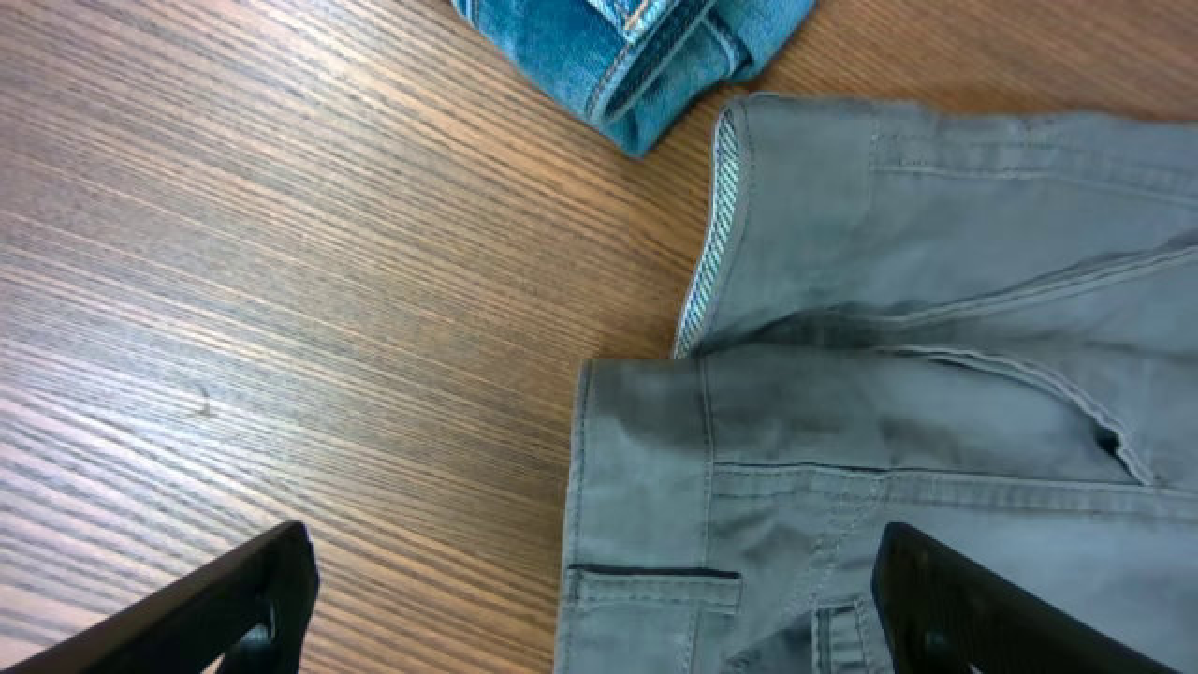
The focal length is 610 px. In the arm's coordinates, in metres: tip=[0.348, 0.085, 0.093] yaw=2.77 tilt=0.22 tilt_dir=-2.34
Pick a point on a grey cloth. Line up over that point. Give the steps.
Grey cloth: pixel (929, 377)
Going straight down, the gripper lands at: (569, 360)
Offset right in the picture ≈ 0.124 m
Offset up in the picture ≈ -0.006 m
Picture right, in the arm's axes = (cos(yaw), sin(yaw)) = (cos(2.77), sin(2.77)) = (-0.932, 0.363)
Picture up, in the arm's axes = (-sin(yaw), cos(yaw)) = (-0.363, -0.932)
Move = offset right * picture right + offset up * picture up = 0.124 * (-0.932, 0.363) + (-0.006) * (-0.363, -0.932) = (-0.113, 0.051) m
New position = tip + move = (0.348, 0.085) + (-0.113, 0.051) = (0.235, 0.136) m
Distance to move = sqrt((-0.113)^2 + 0.051^2) = 0.124 m
Lined up already (within 0.02 m)? 0.124 >= 0.02, so no
